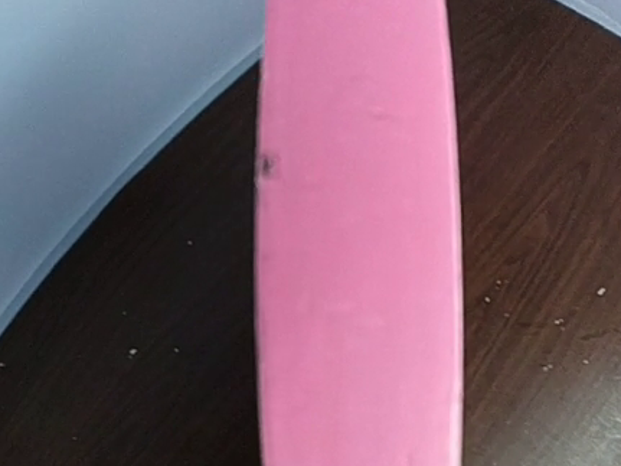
distance camera to the spot at pixel column 481, row 211 ... 0.494 m
more remote of the spot at pixel column 605, row 264 and the spot at pixel column 66, row 273 ... the spot at pixel column 66, row 273
distance between the spot at pixel column 66, row 273 and the spot at pixel column 581, row 397 ... 0.607 m
3D distance between the spot at pixel column 199, row 247 and the spot at pixel column 594, row 140 ... 0.480 m
